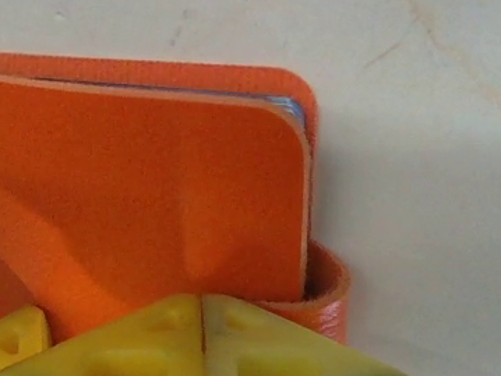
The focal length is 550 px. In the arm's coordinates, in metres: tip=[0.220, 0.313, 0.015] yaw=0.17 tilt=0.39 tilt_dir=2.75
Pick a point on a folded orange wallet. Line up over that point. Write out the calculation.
Folded orange wallet: pixel (130, 196)
Going straight down, the gripper lands at: (216, 302)
Gap right in the picture ≈ -0.012 m
Gap up in the picture ≈ 0.022 m
Picture right, in the arm's axes = (cos(yaw), sin(yaw)) = (cos(0.17), sin(0.17)) = (0.986, 0.169)
Picture up, in the arm's axes = (-sin(yaw), cos(yaw)) = (-0.169, 0.986)
Move = gap right · picture right + gap up · picture up = -0.012 · (0.986, 0.169) + 0.022 · (-0.169, 0.986) = (-0.016, 0.020) m
Target = tip + move = (0.220, 0.313) + (-0.016, 0.020) = (0.204, 0.333) m
Distance to move = √((-0.016)² + 0.020²) = 0.026 m
Lined up before the move (within 0.02 m)? 0.026 ≥ 0.02, so no
